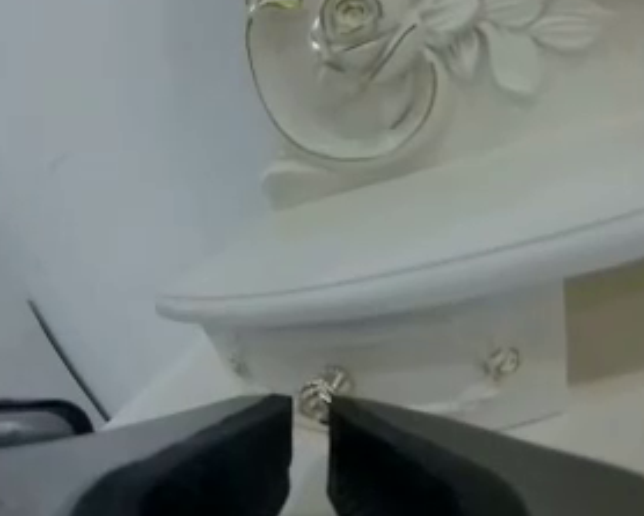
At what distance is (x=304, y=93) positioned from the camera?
216mm

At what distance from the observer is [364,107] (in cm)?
20.5

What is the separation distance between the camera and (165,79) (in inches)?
11.53

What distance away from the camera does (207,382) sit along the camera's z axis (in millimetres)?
265

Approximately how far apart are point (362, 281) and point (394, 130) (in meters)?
0.134

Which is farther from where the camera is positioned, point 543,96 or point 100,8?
point 100,8

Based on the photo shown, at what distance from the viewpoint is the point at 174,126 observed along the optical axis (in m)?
0.312

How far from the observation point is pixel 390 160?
21.2 centimetres

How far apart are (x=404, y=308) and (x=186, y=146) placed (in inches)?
11.63

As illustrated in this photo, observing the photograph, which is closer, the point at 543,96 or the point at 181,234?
the point at 543,96

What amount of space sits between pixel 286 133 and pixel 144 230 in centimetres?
26.5

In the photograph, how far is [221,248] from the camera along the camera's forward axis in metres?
0.356

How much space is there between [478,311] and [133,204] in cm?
40.0

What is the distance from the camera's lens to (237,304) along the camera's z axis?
0.427 feet

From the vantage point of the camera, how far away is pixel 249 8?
0.639 feet

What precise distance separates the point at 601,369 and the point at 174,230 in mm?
389

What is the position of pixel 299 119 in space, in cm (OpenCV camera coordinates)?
(-1.4, -9.3, 22.2)

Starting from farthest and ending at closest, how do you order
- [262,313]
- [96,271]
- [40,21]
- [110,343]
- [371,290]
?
[110,343]
[96,271]
[40,21]
[262,313]
[371,290]

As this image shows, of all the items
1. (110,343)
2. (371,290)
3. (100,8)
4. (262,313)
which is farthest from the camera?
(110,343)

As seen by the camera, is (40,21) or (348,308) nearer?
(348,308)

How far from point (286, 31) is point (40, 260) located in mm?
680

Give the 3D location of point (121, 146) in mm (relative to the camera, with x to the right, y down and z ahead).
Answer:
(-231, -126, 355)

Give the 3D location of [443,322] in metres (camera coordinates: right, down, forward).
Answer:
(0.042, 0.023, 0.117)
